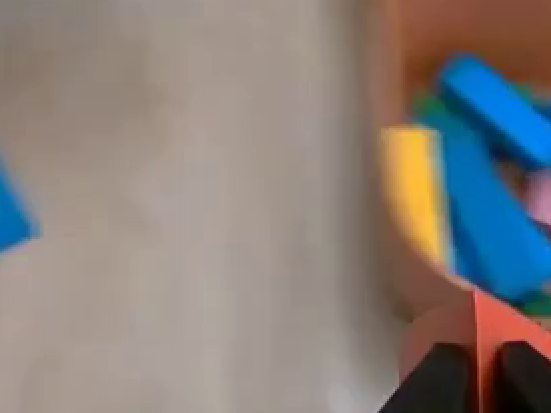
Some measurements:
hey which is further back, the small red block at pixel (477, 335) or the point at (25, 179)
The point at (25, 179).
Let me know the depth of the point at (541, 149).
12.8 inches.
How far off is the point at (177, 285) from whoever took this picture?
13.2 inches.
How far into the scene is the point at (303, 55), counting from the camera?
15.4 inches.
